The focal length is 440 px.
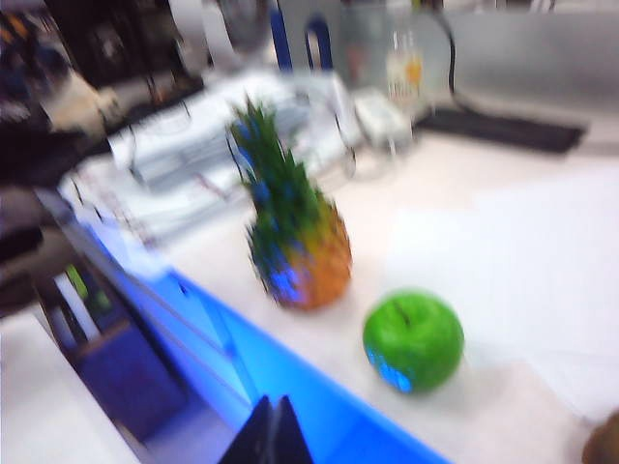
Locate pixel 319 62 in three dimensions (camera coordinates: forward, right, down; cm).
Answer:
(91.9, 1.0, -35.1)

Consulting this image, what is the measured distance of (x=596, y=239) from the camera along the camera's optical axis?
46.9 cm

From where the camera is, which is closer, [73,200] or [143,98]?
[73,200]

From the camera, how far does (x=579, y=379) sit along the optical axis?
0.348m

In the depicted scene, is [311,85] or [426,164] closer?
[426,164]

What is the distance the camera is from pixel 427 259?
494 millimetres

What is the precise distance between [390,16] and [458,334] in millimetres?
590

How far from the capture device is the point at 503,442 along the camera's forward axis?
0.322m

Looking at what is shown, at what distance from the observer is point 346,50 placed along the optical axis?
95.2 cm

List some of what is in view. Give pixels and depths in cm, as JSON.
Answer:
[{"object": "pineapple", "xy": [299, 243], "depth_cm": 39.2}]

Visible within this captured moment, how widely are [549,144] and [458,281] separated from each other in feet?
1.010

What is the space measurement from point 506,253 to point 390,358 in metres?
0.219

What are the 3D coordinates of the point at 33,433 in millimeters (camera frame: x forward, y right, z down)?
(458, -294, 212)

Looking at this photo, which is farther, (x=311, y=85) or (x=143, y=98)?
(x=143, y=98)

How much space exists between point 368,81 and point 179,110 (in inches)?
16.08

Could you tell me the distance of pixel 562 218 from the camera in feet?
1.659

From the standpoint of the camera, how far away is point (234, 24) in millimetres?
970

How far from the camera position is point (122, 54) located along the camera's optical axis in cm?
130.8
